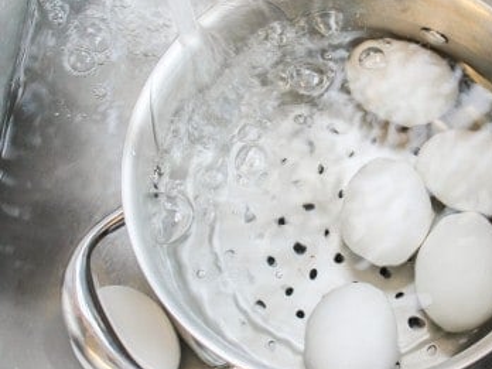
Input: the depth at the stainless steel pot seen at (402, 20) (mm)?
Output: 669 mm.
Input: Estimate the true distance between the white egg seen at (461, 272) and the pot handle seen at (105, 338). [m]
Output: 0.164 m.
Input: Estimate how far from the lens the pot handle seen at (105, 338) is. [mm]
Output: 586 mm.
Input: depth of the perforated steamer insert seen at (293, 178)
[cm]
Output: 68.7 cm.
